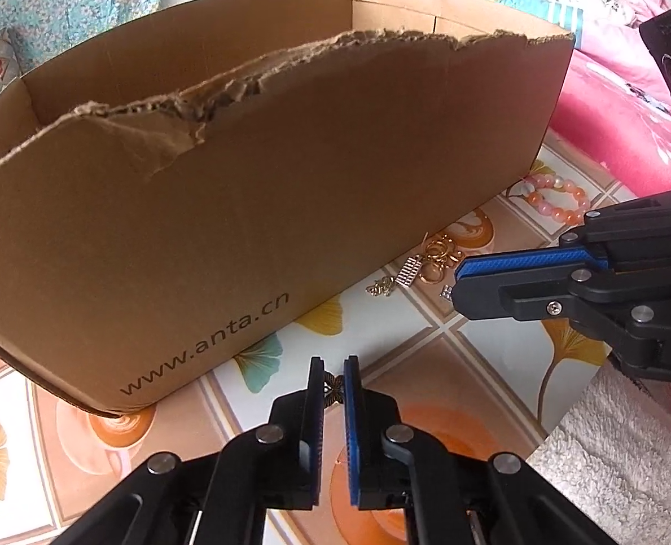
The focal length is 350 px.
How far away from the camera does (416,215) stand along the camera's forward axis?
151mm

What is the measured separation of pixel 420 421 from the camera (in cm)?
12.1

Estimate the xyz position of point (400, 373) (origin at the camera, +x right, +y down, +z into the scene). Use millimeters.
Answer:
(26, 40, 134)

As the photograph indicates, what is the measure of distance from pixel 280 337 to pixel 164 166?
0.10m

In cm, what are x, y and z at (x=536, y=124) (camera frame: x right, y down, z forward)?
(12.2, -9.0, 17.1)

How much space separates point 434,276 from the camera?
16.4 centimetres

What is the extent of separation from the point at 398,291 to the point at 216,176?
0.10 m

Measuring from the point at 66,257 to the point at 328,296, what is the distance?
0.11 meters

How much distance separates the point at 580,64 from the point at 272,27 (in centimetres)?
46.4

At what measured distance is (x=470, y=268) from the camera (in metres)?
0.13

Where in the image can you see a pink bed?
[608,88]

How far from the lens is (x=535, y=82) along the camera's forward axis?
13.4cm

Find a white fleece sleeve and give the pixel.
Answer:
[625,465]

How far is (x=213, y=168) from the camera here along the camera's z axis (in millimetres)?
73

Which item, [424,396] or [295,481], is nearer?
[295,481]

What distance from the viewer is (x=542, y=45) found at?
0.12 meters

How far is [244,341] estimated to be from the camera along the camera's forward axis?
0.13m

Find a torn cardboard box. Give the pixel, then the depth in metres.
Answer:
(231,194), 0.082 metres

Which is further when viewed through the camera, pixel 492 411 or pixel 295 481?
pixel 492 411

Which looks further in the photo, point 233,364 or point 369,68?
point 233,364
